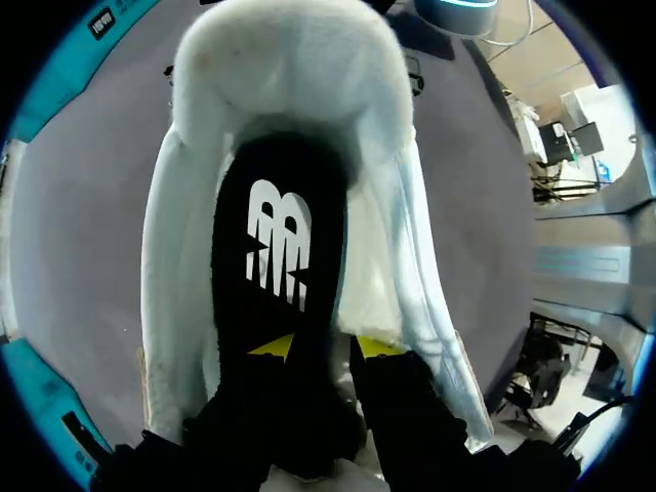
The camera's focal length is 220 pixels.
[request] Guess how far the point at 440,141 is from the lens. Measure in centimeters. Format: JSON
[reply] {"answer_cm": 15.9}
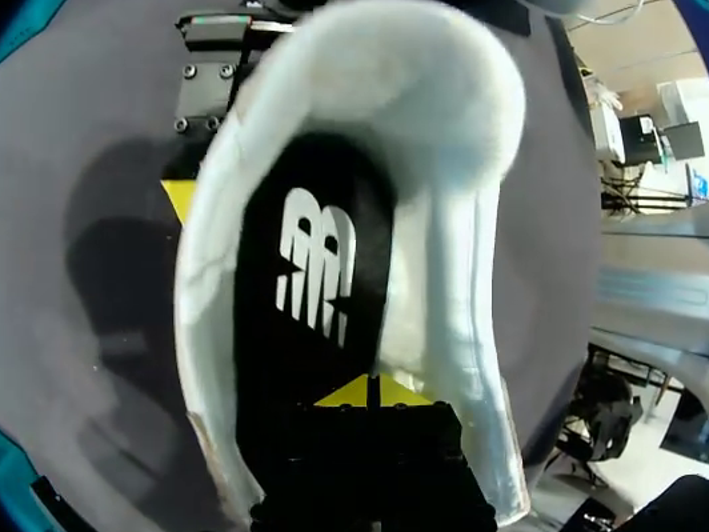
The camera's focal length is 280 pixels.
[request] Guess how far the point at 513,362 is from the lens. Measure in centimeters. Format: JSON
[reply] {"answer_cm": 19.9}
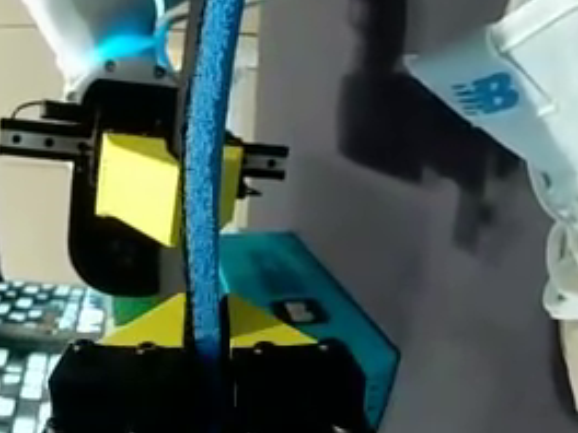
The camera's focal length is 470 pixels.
[request] Guess how far the point at 408,250 is from the lens. Measure in centimeters. Format: JSON
[reply] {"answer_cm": 43.3}
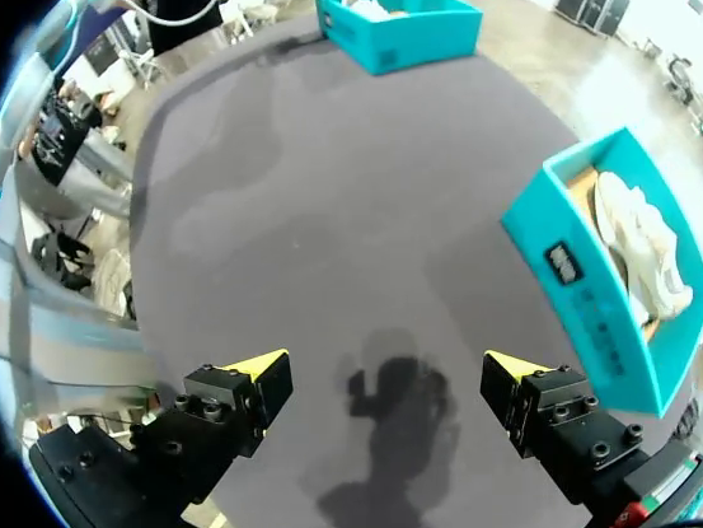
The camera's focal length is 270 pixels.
[request] Guess how far the point at 457,253 is from the lens. Measure in centimeters. Format: JSON
[reply] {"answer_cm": 34.8}
